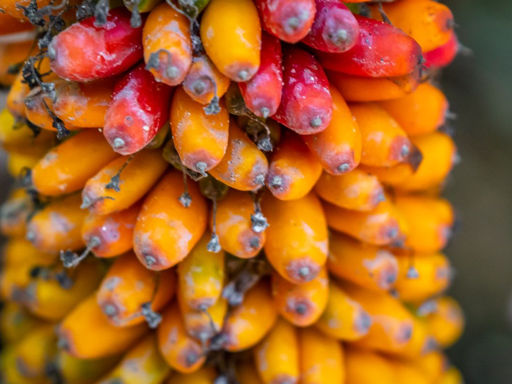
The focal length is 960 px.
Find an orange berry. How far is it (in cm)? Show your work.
Location: (169, 221)
Edges: (152, 268), (185, 178)
Size in the image = √((185 - 152)² + (268 - 178)²) = 96 px
Real size ≈ 2.3 cm
Distance = focal length × real size / size in the image = 960 × 2.3 / 96 = 23.0 cm
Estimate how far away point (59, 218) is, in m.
0.245
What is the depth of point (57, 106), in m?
0.221
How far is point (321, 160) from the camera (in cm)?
22.5
